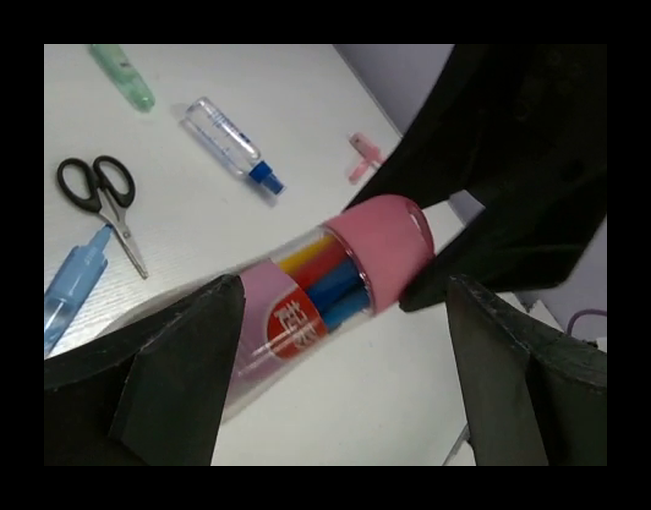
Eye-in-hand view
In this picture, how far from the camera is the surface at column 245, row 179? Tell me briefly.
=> 52.7 centimetres or so.
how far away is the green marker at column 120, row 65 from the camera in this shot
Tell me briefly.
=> Roughly 48.1 centimetres.
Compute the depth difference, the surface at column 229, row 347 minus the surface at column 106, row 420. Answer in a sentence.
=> The surface at column 229, row 347 is 6.1 centimetres farther back.
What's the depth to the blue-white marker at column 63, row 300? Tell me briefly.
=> Somewhere near 33.9 centimetres.
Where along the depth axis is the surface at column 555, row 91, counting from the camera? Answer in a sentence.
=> The depth is 18.3 centimetres.
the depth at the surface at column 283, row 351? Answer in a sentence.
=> I'd say 15.7 centimetres.
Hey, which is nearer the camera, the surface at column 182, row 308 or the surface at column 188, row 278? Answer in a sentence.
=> The surface at column 182, row 308 is the nearer one.
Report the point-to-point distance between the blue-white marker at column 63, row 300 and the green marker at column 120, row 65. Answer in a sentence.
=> That's roughly 26.3 centimetres.
